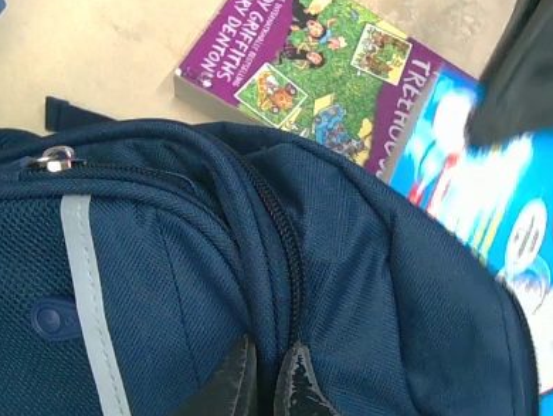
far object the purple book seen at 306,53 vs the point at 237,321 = the purple book seen at 306,53
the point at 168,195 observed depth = 14.8 cm
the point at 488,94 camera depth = 22.8 cm
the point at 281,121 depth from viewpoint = 39.3 cm
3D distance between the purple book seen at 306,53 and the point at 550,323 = 26.6 cm
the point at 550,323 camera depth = 22.0 cm
